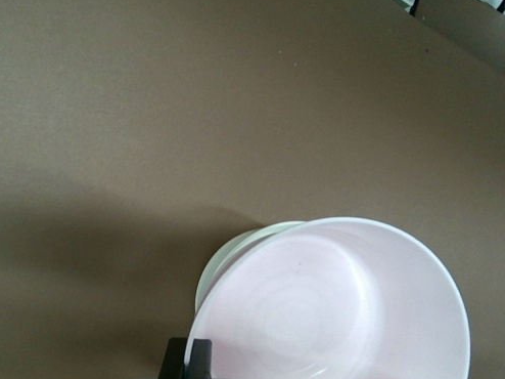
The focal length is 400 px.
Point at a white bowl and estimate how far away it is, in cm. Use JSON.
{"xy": [336, 314], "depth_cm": 19.1}
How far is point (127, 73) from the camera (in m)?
0.244
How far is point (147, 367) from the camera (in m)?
0.272
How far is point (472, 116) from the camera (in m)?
0.351
